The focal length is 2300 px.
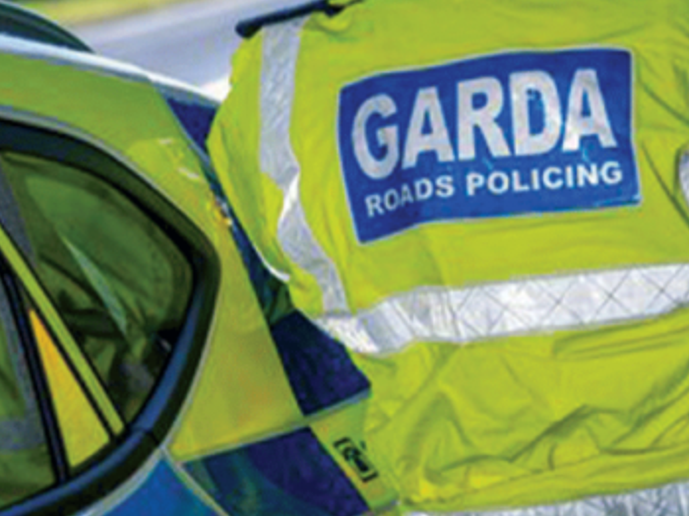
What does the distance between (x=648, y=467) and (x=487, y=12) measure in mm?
524

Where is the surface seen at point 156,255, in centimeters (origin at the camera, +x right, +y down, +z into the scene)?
(-21, 0, 262)

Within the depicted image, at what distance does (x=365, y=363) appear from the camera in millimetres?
2598

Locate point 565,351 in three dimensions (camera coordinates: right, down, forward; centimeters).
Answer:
(24, 10, 247)

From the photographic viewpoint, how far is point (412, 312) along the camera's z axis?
2.48 m

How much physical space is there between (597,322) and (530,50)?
300 millimetres

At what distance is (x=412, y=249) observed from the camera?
2.47 metres

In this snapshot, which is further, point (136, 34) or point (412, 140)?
point (136, 34)

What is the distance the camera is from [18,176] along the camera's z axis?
2452 millimetres

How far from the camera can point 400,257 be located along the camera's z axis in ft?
8.12

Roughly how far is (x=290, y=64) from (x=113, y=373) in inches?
15.5

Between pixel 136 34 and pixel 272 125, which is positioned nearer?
pixel 272 125

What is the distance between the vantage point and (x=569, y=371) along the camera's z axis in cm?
246

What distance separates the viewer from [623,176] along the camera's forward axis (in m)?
2.44

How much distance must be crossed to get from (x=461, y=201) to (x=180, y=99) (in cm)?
55

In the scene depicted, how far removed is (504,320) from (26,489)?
53cm

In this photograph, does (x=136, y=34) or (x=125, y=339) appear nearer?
(x=125, y=339)

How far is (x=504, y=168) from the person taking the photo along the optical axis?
7.99ft

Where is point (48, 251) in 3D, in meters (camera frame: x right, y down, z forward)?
(-0.32, -0.01, 2.48)

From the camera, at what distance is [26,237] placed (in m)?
2.44

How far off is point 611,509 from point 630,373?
150 mm
